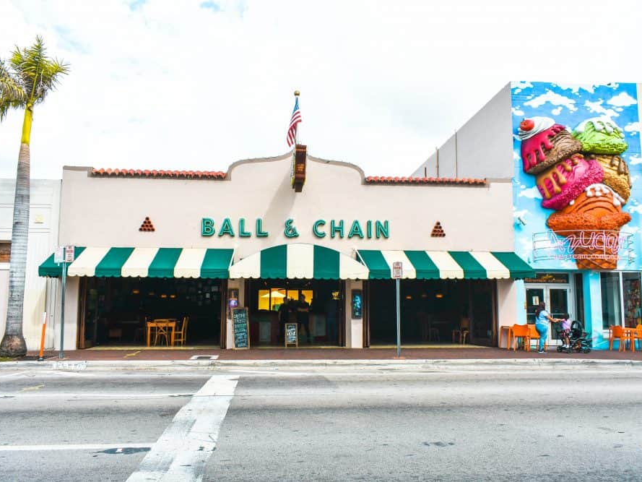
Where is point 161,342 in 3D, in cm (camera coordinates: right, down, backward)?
(-556, 352, -1847)

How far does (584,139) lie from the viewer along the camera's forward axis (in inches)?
722

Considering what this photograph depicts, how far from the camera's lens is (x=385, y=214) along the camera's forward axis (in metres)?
17.8

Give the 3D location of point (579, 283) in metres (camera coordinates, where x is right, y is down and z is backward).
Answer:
(9.13, 1.50, -18.55)

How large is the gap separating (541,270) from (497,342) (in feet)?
9.59

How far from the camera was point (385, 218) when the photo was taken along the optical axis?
17.8 m

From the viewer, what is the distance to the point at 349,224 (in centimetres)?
1765

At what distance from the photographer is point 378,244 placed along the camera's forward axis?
695 inches

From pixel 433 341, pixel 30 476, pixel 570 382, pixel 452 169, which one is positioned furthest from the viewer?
pixel 452 169

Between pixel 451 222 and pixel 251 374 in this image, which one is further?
pixel 451 222

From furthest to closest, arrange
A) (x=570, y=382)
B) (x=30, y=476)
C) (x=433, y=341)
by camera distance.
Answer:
(x=433, y=341) > (x=570, y=382) > (x=30, y=476)

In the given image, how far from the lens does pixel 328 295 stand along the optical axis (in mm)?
21029

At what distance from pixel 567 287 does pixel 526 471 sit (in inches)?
587

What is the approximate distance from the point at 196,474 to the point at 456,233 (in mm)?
14399

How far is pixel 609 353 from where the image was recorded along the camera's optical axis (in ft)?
54.8

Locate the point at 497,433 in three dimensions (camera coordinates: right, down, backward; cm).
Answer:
(223, 242, -664)

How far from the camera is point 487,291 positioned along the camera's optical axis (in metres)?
18.6

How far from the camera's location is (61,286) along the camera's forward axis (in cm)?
1680

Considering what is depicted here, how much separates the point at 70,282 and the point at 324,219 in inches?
324

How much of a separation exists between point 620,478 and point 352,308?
12.5 meters

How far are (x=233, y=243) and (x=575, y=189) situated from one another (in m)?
11.7

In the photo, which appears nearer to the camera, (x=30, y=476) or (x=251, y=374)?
(x=30, y=476)
